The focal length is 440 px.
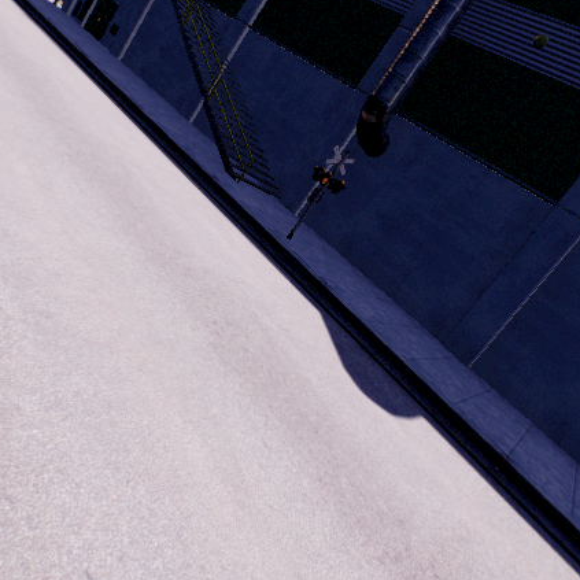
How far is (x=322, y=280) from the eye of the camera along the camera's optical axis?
1028 centimetres

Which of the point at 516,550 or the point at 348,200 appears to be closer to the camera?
the point at 516,550

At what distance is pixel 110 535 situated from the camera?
9.55 feet

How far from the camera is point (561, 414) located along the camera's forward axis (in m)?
10.7

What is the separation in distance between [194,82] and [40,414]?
805 inches

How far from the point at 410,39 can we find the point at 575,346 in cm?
996

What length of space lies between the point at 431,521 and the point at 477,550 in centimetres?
70

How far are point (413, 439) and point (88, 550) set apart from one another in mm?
4996

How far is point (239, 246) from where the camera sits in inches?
379

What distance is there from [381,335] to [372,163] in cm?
752

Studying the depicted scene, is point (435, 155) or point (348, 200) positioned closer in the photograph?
point (435, 155)

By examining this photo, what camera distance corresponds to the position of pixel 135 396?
4.02 meters

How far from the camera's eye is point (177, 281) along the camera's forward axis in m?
6.39

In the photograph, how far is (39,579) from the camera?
8.25 feet

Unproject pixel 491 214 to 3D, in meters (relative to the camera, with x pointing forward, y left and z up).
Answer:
(12.17, -5.89, 2.21)

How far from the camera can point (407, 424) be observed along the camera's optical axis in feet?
23.0

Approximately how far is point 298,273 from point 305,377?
444 cm

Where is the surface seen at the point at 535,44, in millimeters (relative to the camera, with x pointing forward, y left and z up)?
(11861, -7210, 7215)

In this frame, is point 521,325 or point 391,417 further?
point 521,325

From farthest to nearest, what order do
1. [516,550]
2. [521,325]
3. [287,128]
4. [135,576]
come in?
[287,128] → [521,325] → [516,550] → [135,576]

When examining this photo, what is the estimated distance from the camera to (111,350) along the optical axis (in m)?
4.35

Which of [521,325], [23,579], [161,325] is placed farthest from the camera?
[521,325]

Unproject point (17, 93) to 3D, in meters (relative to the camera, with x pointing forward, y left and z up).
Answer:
(9.23, 5.49, 4.01)
